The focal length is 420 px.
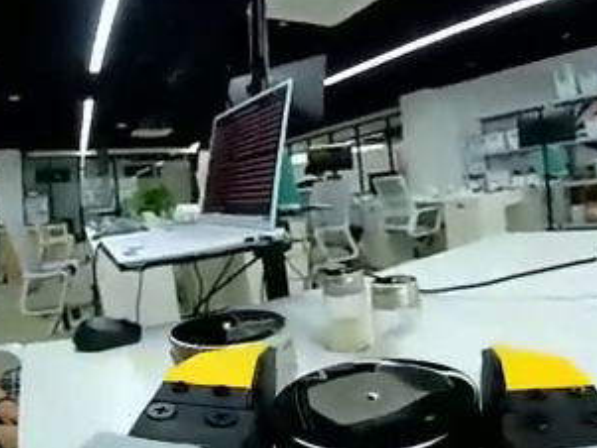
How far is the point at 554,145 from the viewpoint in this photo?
365.2cm

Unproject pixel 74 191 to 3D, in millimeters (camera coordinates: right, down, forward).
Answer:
(-3198, -331, 5292)

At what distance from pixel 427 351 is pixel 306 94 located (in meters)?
1.708

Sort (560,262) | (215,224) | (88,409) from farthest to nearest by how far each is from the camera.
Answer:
1. (215,224)
2. (560,262)
3. (88,409)

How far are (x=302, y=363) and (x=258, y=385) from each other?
0.355 meters

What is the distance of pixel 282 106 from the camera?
65.1 cm

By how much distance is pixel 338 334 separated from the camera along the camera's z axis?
44.0 cm

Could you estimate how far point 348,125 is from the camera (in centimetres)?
590.2

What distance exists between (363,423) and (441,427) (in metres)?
0.016

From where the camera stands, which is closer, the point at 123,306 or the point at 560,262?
the point at 560,262

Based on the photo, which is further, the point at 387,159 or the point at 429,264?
the point at 387,159

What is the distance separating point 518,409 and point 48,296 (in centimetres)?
274.1

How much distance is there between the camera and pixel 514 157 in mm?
4725

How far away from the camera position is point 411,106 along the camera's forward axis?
5.526 m

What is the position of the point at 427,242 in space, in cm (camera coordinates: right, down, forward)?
(117.8, 19.0, 372.1)

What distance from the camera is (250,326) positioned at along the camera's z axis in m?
0.177

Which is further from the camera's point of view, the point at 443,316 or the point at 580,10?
the point at 580,10

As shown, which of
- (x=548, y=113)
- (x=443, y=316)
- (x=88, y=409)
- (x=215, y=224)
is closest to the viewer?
(x=88, y=409)

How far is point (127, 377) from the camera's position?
405 mm

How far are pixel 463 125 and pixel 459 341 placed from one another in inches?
211.66

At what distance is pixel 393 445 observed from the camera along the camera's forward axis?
72mm

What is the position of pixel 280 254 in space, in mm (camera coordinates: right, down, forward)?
(-36, 61, 830)

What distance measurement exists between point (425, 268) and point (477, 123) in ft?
16.234
